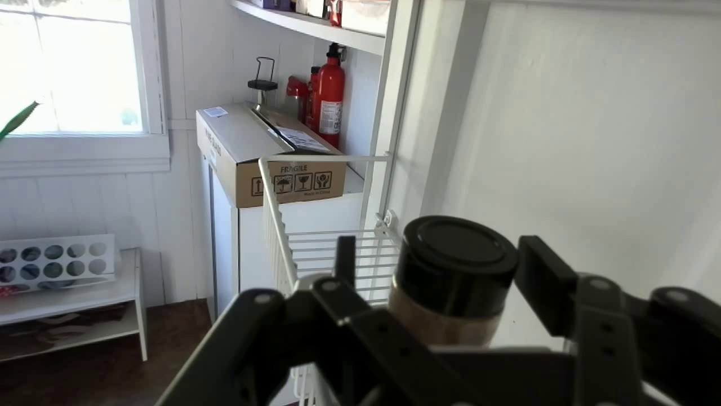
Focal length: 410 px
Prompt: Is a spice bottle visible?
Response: Yes

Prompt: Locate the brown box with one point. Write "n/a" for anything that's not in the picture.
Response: x=253, y=143

